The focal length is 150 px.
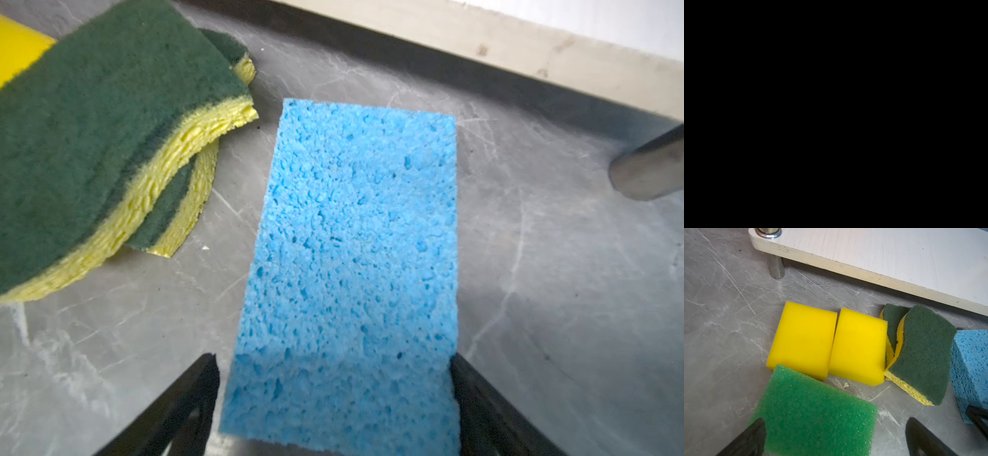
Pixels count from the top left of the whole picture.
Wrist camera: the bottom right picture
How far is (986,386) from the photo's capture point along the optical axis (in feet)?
0.666

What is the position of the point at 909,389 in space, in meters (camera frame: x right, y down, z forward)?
(0.087, 0.053, 0.171)

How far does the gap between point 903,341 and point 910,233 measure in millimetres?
181

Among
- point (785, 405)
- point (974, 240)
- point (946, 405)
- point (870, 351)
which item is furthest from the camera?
point (974, 240)

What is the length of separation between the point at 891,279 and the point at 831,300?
95mm

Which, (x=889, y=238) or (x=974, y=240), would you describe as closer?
(x=889, y=238)

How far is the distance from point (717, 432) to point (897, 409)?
214 mm

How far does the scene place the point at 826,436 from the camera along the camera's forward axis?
134 mm

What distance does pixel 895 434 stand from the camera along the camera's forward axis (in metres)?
0.186

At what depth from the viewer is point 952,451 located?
0.065m

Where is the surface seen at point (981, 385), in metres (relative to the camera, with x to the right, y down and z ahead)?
(0.204, 0.057, 0.202)

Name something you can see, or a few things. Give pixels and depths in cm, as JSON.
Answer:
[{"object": "coarse light-green sponge", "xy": [816, 419], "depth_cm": 13.8}]

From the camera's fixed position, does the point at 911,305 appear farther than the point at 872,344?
Yes

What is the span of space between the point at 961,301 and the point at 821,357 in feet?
0.699

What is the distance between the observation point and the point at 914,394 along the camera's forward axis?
17.3 cm

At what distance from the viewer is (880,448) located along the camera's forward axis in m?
0.177

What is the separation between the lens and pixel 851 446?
0.136 m

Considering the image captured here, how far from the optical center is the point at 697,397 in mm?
161
